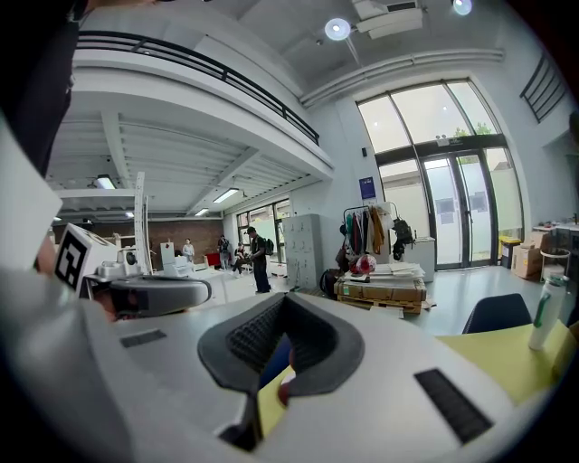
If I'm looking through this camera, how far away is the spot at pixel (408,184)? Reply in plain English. Its depth is about 2.33 m.
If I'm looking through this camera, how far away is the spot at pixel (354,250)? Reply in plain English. Its depth is about 2.38 m.
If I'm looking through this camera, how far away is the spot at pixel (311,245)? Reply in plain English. Its depth is about 3.10 m.
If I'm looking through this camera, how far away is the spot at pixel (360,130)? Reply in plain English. Its depth is about 2.60 m.
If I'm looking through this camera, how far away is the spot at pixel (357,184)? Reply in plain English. Its depth is about 2.78 m.
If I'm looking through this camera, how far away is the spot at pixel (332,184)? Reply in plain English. Its depth is about 3.16 m.
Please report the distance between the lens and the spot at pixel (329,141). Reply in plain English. Maybe 3.10 m.
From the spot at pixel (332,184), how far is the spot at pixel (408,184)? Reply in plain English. Straight line: 1.75 m.
